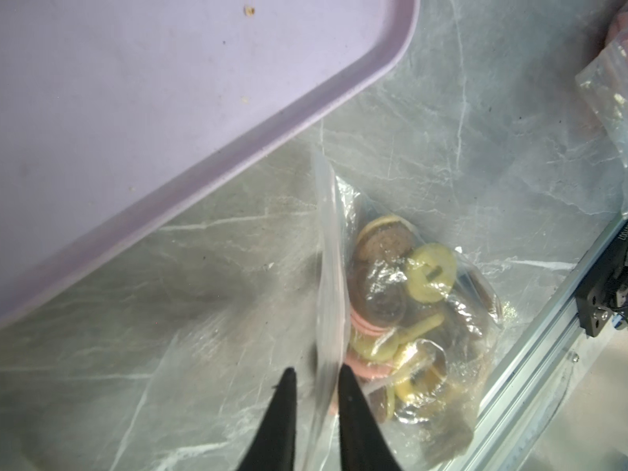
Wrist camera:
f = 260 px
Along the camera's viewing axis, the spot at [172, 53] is 9.3 centimetres out.
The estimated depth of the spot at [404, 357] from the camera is 13.6 centimetres.
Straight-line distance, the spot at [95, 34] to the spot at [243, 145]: 5.4 centimetres.
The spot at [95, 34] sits 8.4 centimetres from the camera.
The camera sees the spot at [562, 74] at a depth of 18.7 centimetres.
